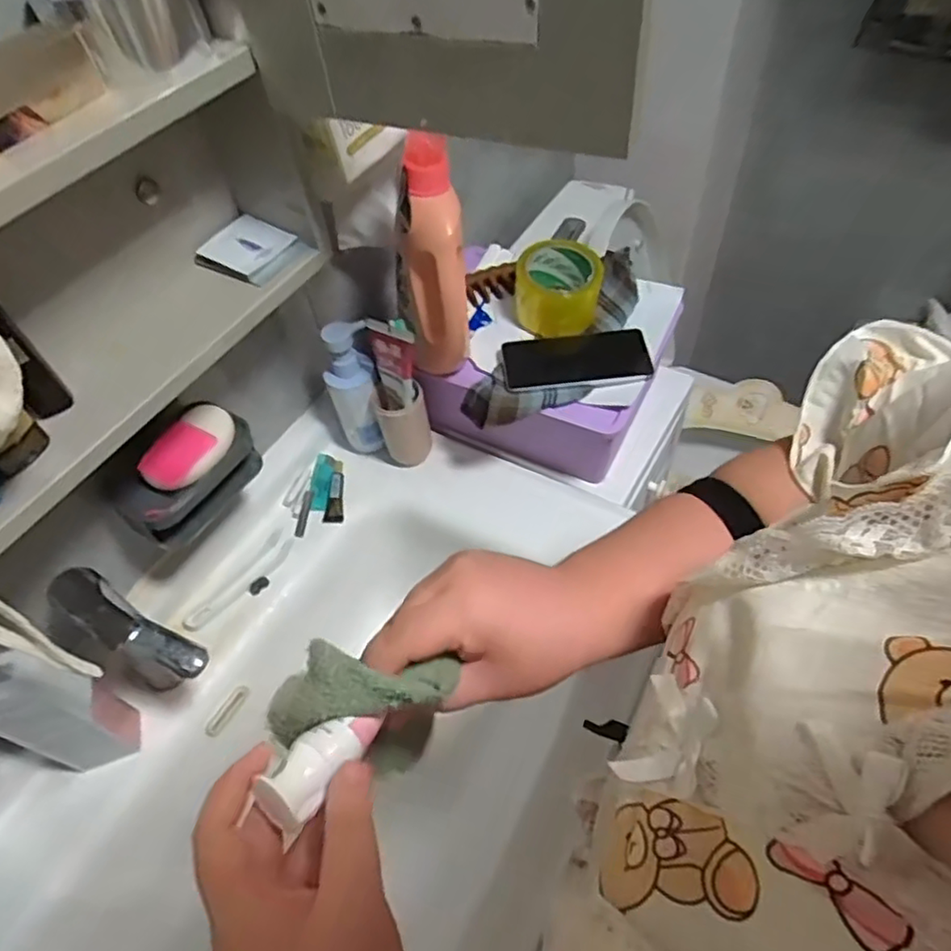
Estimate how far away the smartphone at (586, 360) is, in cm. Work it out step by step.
Opposite edges: (503, 369), (649, 354)
Physical span across the line of sight ~ 16.4 cm
Span in pixels = sqrt((649 - 503)**2 + (369 - 354)**2) = 147 px
Focal length ~ 640 px
Distance = focal length * physical span / span in pixels = 640 * 16.4 / 147 = 71.4 cm
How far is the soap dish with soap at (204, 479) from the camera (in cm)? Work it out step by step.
Opposite edges: (243, 418), (138, 532)
Physical span across the line of sight ~ 14.7 cm
Span in pixels = sqrt((243 - 138)**2 + (532 - 418)**2) = 155 px
Distance = focal length * physical span / span in pixels = 640 * 14.7 / 155 = 60.7 cm
